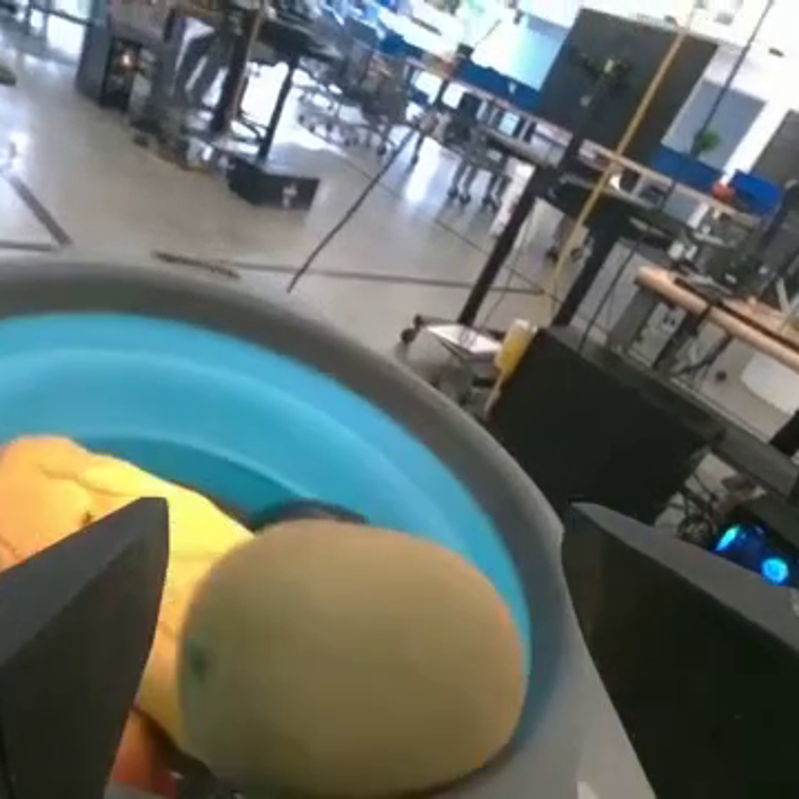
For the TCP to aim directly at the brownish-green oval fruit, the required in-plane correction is 3 mm left and 27 mm down.
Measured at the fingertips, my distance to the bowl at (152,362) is 156 mm.
